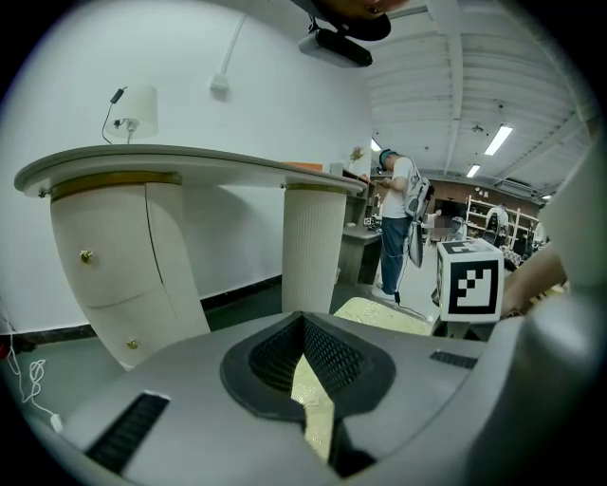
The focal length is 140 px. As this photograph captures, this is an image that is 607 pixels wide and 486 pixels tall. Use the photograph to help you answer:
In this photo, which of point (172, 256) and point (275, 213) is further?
point (275, 213)

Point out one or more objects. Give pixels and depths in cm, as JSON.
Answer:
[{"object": "curved white worktop", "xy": [191, 160], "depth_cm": 19.2}, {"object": "ribbed white column", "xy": [313, 246], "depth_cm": 58.2}]

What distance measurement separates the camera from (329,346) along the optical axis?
7.3cm

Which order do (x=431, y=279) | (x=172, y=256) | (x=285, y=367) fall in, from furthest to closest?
(x=431, y=279), (x=172, y=256), (x=285, y=367)

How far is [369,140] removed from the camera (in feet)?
5.242

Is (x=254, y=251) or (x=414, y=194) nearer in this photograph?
(x=254, y=251)

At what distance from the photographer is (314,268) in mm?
614

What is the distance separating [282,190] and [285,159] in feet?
0.713

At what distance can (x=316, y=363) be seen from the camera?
0.271 ft

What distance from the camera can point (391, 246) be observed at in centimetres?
128.3

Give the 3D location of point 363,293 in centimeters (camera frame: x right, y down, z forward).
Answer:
(50.4, 41.2, 108.1)

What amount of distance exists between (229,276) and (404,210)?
1.506 meters

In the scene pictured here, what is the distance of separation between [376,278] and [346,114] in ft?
6.489

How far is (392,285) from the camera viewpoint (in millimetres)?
1378

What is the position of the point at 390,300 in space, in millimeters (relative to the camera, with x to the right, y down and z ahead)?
(988, 641, 1396)

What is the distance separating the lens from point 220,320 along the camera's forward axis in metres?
0.708

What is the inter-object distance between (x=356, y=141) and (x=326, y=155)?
2.026ft

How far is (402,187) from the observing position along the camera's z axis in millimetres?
1034
